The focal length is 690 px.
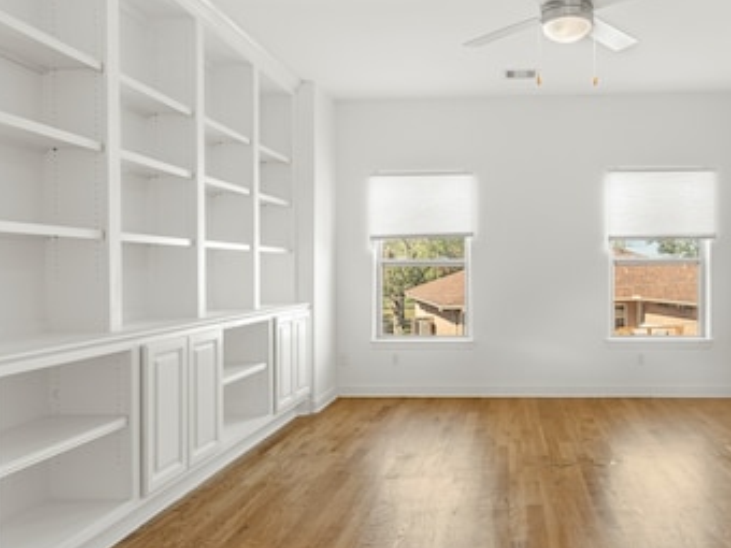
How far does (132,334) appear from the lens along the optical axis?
3421 mm

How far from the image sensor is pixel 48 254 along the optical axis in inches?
140

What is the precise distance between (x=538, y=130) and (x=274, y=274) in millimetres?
2809

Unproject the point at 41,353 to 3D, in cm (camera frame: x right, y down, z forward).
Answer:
(-119, 30, 283)

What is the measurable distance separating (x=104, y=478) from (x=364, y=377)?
3.53m

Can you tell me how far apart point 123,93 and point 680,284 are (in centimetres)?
507

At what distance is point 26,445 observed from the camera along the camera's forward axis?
9.87 ft

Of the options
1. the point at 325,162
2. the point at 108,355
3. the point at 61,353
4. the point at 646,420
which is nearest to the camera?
the point at 61,353

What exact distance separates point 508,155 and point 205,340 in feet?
11.9

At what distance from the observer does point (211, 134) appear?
5010 millimetres

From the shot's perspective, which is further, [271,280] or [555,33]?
[271,280]

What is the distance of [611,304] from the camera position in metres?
6.36

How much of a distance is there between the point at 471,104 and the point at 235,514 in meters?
4.40

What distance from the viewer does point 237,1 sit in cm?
440

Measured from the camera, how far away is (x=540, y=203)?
21.2ft

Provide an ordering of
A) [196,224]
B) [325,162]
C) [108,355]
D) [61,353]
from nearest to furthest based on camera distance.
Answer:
[61,353] < [108,355] < [196,224] < [325,162]

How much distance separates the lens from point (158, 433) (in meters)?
3.65

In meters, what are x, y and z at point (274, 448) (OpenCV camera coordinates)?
(-0.61, 1.22, 5.03)

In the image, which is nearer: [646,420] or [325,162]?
[646,420]

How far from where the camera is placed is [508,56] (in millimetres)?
5232

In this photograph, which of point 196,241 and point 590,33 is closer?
point 590,33

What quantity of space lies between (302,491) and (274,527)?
21.8 inches

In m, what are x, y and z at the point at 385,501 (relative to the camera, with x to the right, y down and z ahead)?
(0.13, 1.22, 3.75)
